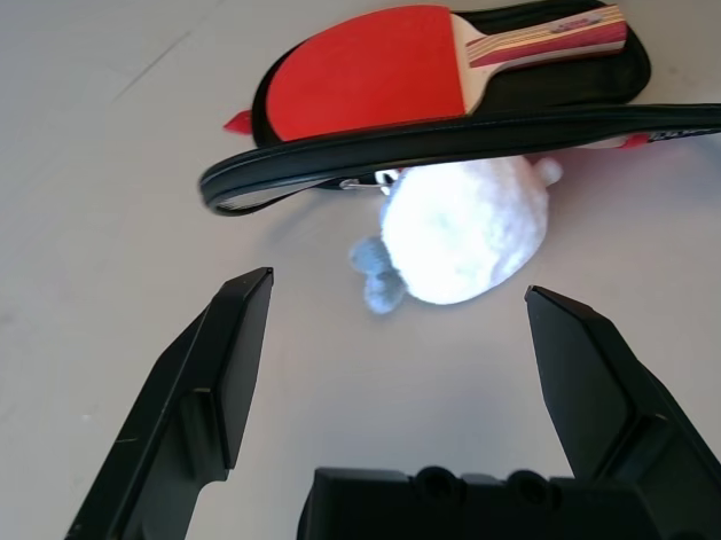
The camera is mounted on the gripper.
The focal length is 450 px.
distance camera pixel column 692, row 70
about 28.5 centimetres
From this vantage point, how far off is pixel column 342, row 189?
about 29.2 centimetres
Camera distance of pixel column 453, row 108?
about 29.1 centimetres
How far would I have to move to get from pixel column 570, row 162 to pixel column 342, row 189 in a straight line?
about 14.4 centimetres
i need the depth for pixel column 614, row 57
about 29.1 centimetres
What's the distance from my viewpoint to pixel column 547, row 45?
about 29.5 centimetres
